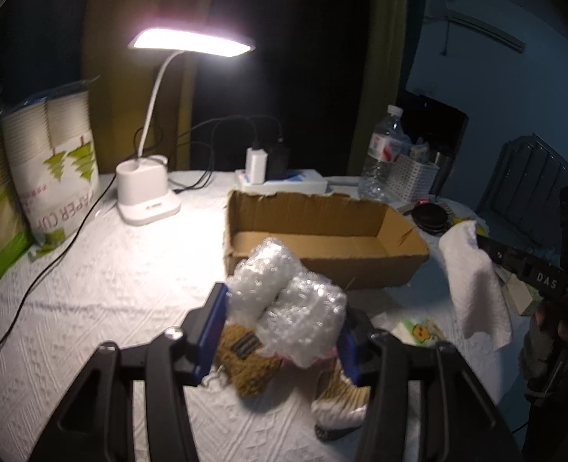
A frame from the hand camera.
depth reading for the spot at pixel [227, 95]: 69.0 centimeters.
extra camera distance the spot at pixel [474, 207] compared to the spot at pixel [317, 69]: 88.1 centimeters.
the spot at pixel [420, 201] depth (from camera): 51.1 centimeters.
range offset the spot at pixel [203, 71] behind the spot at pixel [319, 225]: 23.5 centimeters.
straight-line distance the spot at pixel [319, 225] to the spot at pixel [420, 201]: 32.2 centimeters.
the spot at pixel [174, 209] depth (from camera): 35.1 centimeters.
